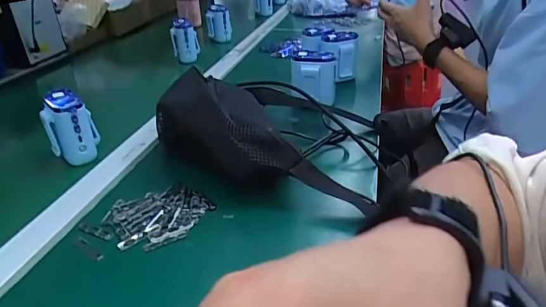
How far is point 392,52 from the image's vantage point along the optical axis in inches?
70.20

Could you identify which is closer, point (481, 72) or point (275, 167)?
point (275, 167)

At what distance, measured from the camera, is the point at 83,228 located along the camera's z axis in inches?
16.49

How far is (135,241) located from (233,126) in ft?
0.490

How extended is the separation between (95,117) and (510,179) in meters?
1.132

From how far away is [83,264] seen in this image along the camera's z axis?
1.231 feet

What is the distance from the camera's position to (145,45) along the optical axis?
135.1 centimetres

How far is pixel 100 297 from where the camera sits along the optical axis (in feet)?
1.113

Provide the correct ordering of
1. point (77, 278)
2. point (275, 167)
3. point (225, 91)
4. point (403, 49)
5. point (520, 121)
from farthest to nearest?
point (403, 49)
point (520, 121)
point (225, 91)
point (275, 167)
point (77, 278)

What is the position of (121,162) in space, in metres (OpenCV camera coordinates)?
(-0.196, 0.012, 0.540)

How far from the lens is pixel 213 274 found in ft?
1.170

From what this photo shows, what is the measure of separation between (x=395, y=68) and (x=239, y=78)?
3.886 feet

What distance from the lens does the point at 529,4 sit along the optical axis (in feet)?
1.924

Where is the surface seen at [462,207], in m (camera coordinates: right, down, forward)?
(0.080, 0.023, 0.176)

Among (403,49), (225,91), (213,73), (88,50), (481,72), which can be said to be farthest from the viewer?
(403,49)

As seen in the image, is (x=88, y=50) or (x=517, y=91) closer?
(x=517, y=91)

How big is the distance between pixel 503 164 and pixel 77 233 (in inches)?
14.92

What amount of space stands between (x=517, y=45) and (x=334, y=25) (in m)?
0.704

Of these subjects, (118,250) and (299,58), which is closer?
(118,250)

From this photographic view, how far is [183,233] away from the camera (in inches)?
15.98

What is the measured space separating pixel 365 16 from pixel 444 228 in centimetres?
121.1

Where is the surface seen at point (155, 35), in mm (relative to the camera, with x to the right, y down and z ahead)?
(-374, -374, 1325)

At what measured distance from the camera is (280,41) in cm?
103.1
